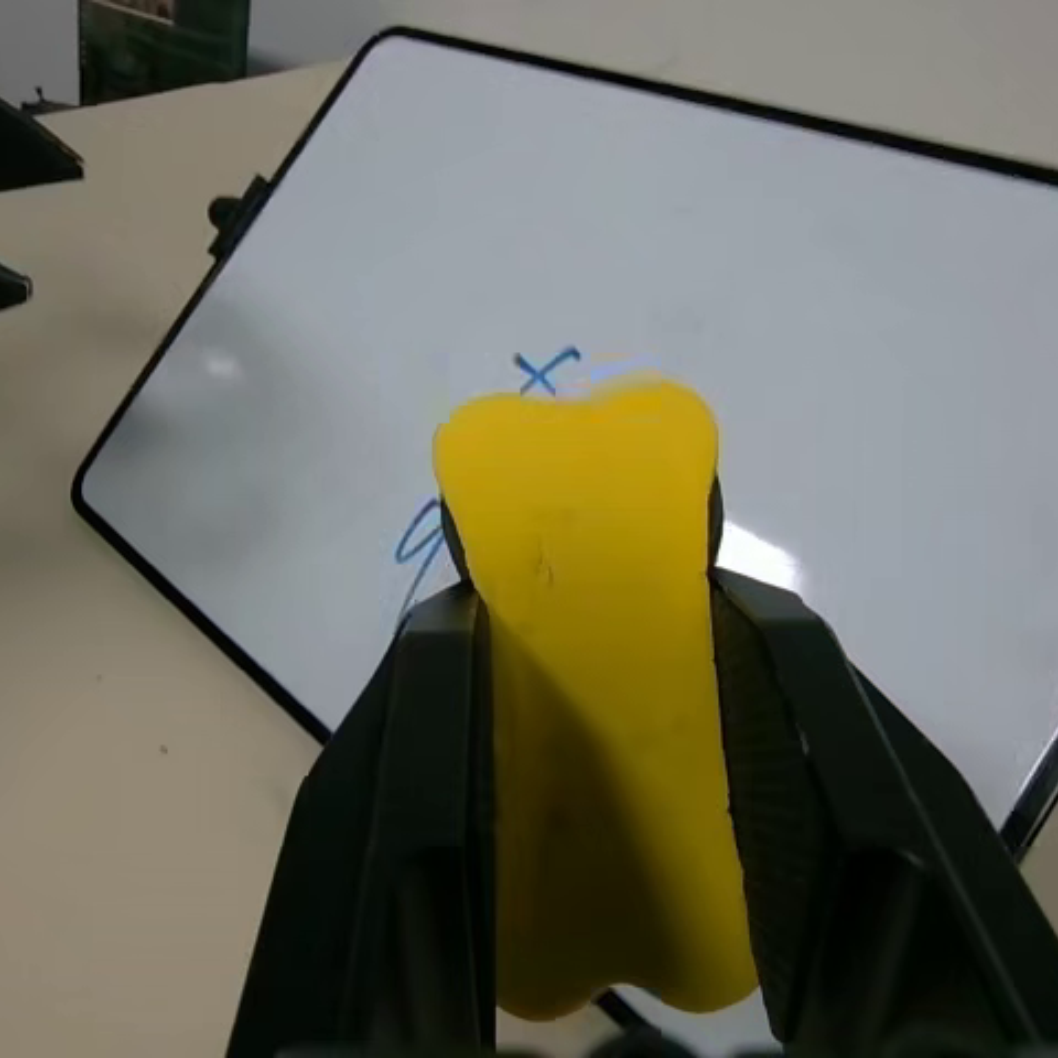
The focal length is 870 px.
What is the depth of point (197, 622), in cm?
25.1
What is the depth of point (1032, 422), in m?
0.171
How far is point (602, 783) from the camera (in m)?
0.088
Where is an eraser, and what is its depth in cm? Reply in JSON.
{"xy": [589, 640], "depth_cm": 9.1}
